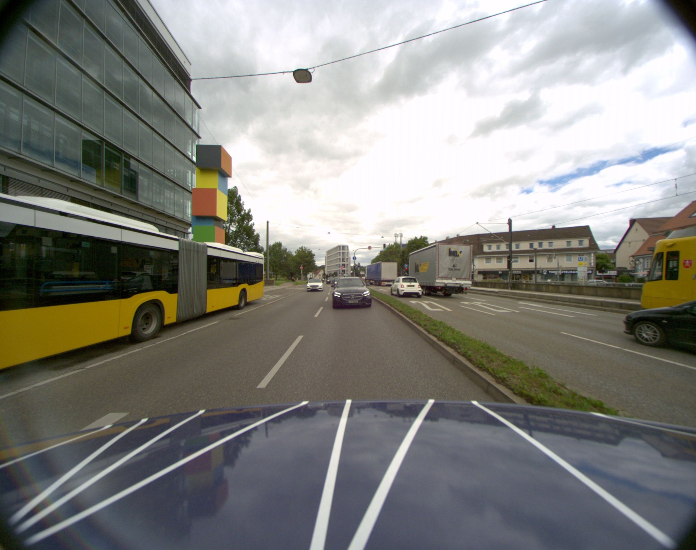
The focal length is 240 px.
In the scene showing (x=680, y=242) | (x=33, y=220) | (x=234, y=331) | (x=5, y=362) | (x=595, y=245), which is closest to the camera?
(x=5, y=362)

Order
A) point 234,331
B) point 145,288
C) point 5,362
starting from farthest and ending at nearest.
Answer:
point 234,331
point 145,288
point 5,362

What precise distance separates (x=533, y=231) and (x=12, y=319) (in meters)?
70.1

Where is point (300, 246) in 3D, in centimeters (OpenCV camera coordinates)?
(-1230, -774, 6145)

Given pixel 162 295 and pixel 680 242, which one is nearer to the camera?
pixel 162 295

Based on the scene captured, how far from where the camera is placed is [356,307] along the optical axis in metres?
11.2

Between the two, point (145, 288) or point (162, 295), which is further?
point (162, 295)

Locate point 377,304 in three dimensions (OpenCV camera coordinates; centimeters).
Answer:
(157, 148, 1349)

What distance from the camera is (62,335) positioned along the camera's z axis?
4.31 meters

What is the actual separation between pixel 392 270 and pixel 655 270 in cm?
2783

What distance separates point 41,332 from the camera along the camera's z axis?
13.1 ft

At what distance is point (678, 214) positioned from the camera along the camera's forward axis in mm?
31939

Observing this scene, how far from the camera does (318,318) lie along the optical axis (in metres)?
10.0

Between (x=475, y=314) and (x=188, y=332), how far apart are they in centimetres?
1092

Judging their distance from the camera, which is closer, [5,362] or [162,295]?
[5,362]

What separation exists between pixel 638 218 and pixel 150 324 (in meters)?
75.8

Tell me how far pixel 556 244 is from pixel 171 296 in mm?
63715

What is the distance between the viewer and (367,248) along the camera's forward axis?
126ft

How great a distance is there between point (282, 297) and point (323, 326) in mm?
12416

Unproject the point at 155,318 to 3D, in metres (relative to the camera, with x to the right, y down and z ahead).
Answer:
(-5.16, 1.09, 6.52)

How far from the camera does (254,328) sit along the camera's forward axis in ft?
27.3

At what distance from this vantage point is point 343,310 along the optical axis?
1168 cm

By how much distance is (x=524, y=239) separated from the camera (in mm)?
52300
